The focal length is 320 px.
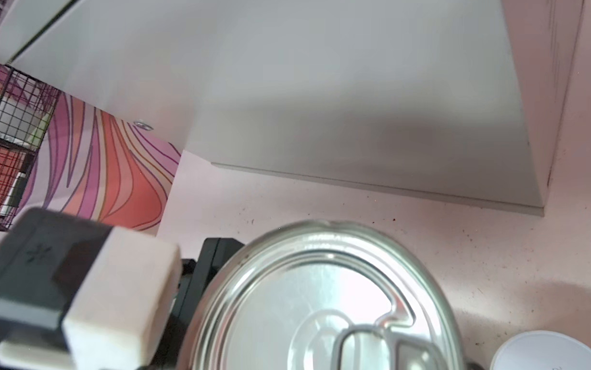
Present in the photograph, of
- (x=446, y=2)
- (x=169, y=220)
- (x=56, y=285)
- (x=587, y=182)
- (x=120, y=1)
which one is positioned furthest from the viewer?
(x=169, y=220)

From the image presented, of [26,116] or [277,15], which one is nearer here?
[277,15]

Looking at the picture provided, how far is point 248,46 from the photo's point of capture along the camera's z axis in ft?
0.611

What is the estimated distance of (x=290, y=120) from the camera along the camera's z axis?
0.276m

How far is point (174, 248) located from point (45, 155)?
2.299 ft

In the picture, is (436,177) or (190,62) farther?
(436,177)

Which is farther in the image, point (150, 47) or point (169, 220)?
point (169, 220)

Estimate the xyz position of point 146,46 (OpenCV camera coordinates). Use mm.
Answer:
(-102, -89, 229)

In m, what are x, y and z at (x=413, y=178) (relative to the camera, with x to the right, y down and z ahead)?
(0.116, -0.005, 0.316)

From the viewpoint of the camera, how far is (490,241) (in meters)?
0.310

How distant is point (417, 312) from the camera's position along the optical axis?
0.082m

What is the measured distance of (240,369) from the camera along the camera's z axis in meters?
0.086

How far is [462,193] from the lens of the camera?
313mm

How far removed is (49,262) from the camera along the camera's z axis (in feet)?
0.295

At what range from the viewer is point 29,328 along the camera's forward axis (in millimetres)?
86

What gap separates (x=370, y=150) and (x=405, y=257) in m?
0.200

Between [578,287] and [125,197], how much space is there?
0.788 metres

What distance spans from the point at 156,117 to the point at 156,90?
0.114m

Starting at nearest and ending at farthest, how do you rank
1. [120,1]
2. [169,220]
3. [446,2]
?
[446,2] → [120,1] → [169,220]

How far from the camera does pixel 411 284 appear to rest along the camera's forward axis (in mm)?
85

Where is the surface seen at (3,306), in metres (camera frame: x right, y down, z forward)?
(-0.074, 0.029, 0.083)

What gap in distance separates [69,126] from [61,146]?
40mm

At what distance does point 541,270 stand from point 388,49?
25.4cm
